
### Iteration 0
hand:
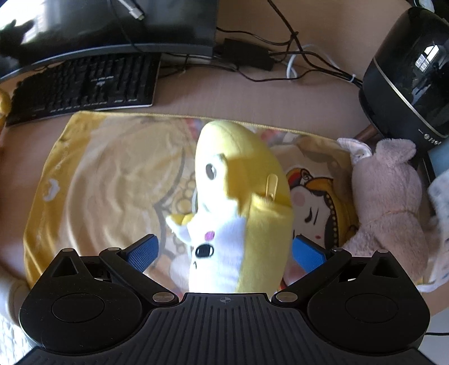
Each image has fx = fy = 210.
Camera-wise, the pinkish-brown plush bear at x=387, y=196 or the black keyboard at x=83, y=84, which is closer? the pinkish-brown plush bear
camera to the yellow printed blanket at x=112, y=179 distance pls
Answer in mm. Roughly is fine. 270 millimeters
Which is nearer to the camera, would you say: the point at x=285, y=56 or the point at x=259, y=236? the point at x=259, y=236
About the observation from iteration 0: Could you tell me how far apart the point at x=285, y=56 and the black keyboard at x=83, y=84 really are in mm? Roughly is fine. 423 millimeters

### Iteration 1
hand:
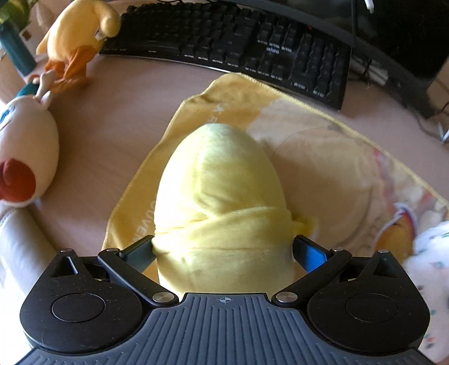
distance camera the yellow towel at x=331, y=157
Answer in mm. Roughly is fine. 224 millimeters
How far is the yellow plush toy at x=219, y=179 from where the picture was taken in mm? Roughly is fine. 116 millimeters
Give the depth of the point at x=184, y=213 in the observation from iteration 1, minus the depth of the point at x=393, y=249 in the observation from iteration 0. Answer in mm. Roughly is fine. -43 millimeters
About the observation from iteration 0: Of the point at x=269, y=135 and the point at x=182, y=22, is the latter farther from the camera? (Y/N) N
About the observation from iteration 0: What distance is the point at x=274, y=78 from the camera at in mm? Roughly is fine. 350 millimeters
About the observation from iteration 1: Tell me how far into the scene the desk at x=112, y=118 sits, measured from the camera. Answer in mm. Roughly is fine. 246 millimeters
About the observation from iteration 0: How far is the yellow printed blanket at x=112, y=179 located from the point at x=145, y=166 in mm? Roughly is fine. 55 millimeters
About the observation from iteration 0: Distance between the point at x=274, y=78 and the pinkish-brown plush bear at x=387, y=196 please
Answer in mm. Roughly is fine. 283 millimeters
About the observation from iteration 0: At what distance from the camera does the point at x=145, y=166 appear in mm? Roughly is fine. 283 millimeters
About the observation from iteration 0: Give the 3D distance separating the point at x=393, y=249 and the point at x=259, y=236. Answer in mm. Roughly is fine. 150 millimeters
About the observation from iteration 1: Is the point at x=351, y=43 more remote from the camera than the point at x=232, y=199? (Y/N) Y
